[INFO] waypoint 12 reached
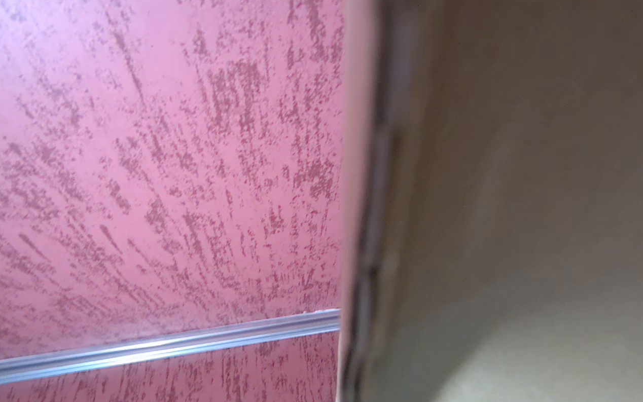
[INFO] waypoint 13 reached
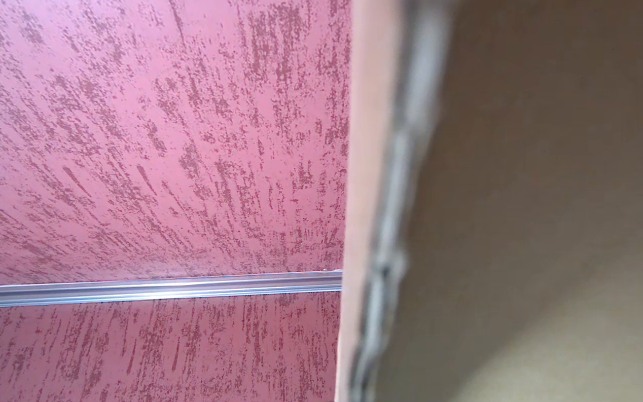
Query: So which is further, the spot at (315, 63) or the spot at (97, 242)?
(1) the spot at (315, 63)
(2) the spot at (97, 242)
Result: 2
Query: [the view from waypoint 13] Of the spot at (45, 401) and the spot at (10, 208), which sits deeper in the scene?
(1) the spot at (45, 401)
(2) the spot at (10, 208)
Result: 1
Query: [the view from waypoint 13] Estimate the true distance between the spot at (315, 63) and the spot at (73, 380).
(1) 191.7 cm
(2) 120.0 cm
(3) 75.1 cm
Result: 3
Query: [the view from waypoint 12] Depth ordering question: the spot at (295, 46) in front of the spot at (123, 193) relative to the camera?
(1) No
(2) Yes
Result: 2
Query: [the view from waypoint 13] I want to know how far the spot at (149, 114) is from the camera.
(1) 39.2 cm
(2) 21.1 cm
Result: 1
